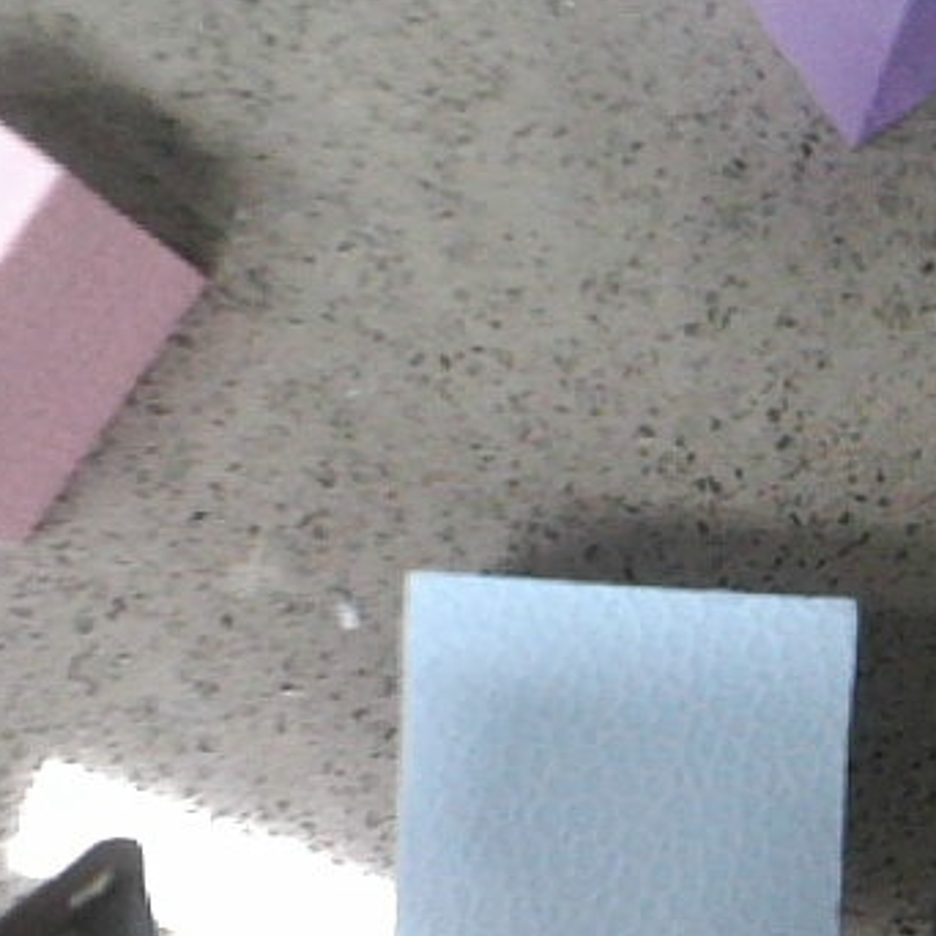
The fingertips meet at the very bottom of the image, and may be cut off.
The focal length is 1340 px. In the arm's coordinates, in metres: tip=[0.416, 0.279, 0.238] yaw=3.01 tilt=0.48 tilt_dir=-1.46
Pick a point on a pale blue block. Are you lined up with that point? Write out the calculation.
Pale blue block: at (622, 754)
Where the gripper would land: (629, 856)
Error right in the picture: about -0.001 m
Error up in the picture: about 0.013 m
Picture right, in the arm's axes = (cos(yaw), sin(yaw)) = (cos(3.01), sin(3.01)) = (-0.991, 0.131)
Picture up, in the arm's axes = (-sin(yaw), cos(yaw)) = (-0.131, -0.991)
Move = error right * picture right + error up * picture up = -0.001 * (-0.991, 0.131) + 0.013 * (-0.131, -0.991) = (-0.001, -0.013) m
New position = tip + move = (0.416, 0.279) + (-0.001, -0.013) = (0.415, 0.266) m
Length of the move = sqrt((-0.001)^2 + (-0.013)^2) = 0.013 m
Lined up (within 0.02 m)? 0.013 < 0.02, so yes
